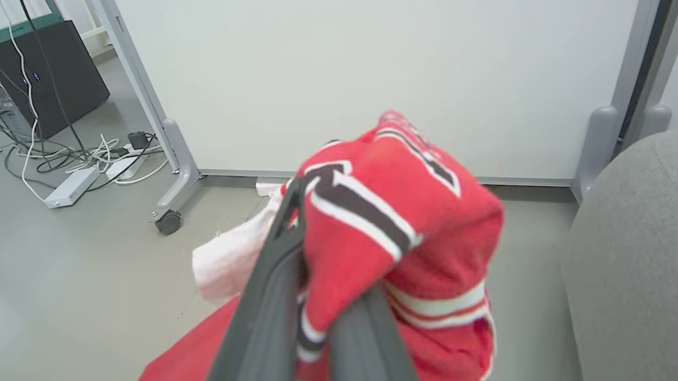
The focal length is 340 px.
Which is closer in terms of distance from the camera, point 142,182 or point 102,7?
point 102,7

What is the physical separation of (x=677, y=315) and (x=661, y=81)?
0.496 meters

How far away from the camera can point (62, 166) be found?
1276 mm

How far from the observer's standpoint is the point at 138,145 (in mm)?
1245

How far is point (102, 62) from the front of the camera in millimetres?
2682

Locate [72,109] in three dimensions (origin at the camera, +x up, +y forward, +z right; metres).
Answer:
(0.438, 1.699, -1.443)

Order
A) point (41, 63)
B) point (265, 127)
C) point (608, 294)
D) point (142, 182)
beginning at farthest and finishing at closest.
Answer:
1. point (41, 63)
2. point (142, 182)
3. point (265, 127)
4. point (608, 294)

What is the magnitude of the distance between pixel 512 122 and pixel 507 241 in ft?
0.783

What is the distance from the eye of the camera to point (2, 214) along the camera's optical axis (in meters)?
1.071

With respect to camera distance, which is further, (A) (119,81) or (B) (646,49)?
(A) (119,81)

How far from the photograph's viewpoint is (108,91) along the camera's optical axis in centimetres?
195.2

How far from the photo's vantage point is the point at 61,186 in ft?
3.601

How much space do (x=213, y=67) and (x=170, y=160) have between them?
48.4 centimetres

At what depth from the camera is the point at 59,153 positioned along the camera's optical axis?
1383mm

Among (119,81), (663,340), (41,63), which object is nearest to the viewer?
(663,340)

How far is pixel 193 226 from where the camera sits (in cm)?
88.4

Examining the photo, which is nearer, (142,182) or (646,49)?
(646,49)

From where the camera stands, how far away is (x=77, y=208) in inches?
40.46

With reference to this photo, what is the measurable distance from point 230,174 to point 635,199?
33.25 inches

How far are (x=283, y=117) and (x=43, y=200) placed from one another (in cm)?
93.4

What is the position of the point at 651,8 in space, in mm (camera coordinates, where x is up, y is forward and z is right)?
(274, 501, 471)

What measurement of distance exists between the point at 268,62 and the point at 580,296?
65.3 centimetres

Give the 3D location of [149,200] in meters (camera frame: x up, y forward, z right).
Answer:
(-0.032, 1.011, -0.585)
